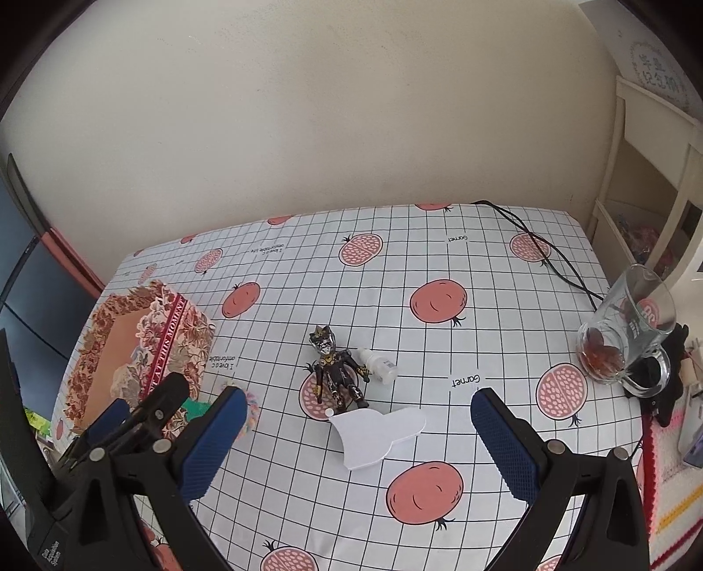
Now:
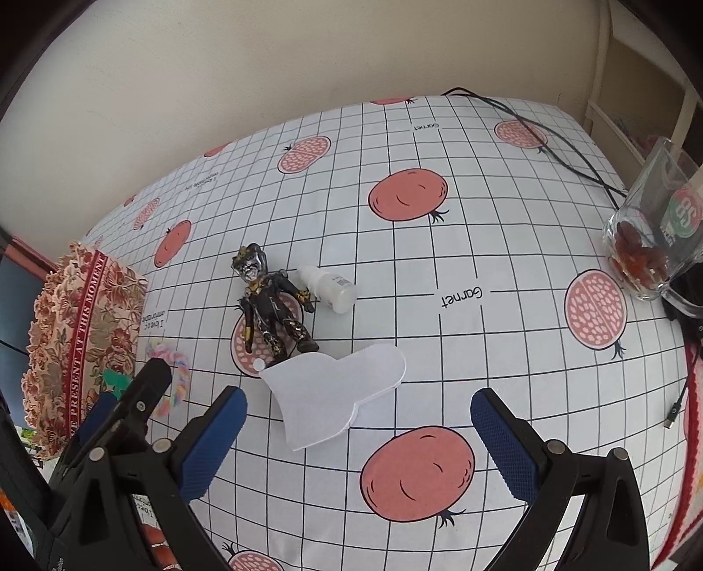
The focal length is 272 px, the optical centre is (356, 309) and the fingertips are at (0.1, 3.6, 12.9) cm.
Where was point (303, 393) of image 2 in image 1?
[358, 434]
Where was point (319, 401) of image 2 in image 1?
[368, 439]
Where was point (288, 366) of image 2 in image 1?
[349, 416]
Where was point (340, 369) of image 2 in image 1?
[384, 420]
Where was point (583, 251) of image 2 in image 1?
[558, 350]
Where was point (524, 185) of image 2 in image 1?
[524, 297]
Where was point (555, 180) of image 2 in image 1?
[549, 291]
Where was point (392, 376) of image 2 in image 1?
[416, 427]
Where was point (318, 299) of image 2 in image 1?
[371, 373]
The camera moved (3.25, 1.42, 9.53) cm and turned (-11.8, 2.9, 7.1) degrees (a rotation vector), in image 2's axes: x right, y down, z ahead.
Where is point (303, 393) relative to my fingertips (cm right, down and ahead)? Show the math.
Match in image 1: (358, 434)
Lens distortion: too large to triangulate
Depth by eye ≈ 15.1 cm
Right of the camera ≈ -3.1 cm
Down from the camera ≈ 4.9 cm
From the fingertips = (right, down, depth) − fingertips = (-3.1, 4.9, 15.1) − (0.1, 3.6, 12.9) = (-3.2, 1.3, 2.2) cm
Between the fingers? no
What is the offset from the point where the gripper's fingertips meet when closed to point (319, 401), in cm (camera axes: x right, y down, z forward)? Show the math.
Match in image 1: (368, 439)
Lens distortion: too large to triangulate
Depth by eye ≈ 14.8 cm
Right of the camera ≈ -2.1 cm
Down from the camera ≈ 5.2 cm
From the fingertips = (right, down, depth) − fingertips = (-2.1, 5.2, 14.8) − (0.1, 3.6, 12.9) = (-2.2, 1.6, 1.9) cm
Between the fingers? no
